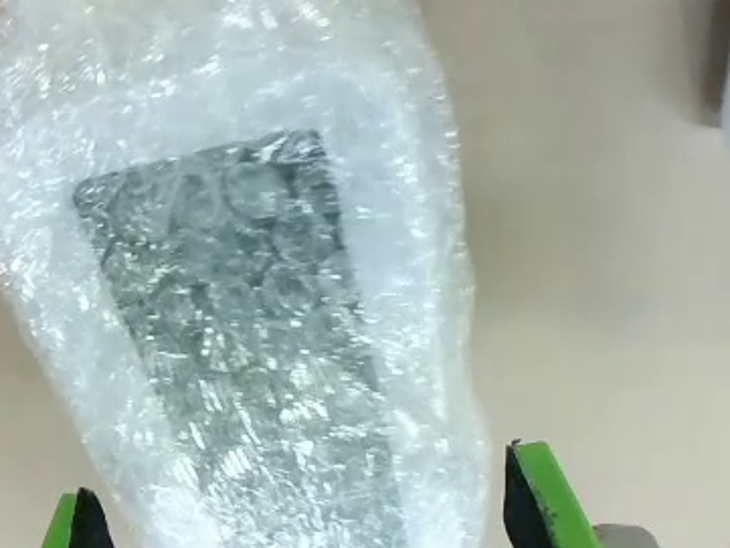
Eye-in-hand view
1. Can you tell if the point at (126, 502) is closer to the camera than the point at (79, 89)? True or false?
false
2. Check: the point at (120, 164) nearer than 20cm to camera? True or false?
true
3. Please report the distance between the lens and the point at (633, 5). [cm] Number only.
15.6
4. Quick one: depth of the point at (356, 518) (cm)? Number only.
16.1
5. Out of the point at (108, 233) and the point at (445, 385), which is closer in?
point at (108, 233)
